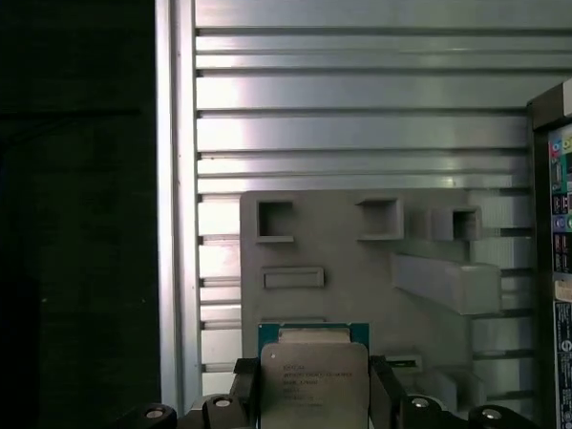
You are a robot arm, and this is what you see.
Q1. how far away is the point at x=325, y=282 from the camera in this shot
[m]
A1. Roughly 0.352 m.

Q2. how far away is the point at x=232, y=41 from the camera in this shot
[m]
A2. Roughly 0.368 m.

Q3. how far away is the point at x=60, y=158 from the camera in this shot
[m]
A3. Roughly 1.195 m.

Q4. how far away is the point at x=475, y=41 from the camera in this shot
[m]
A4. Roughly 0.375 m.

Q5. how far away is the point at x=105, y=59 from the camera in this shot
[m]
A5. Roughly 1.208 m.

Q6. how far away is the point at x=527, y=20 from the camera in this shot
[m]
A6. Roughly 0.378 m.

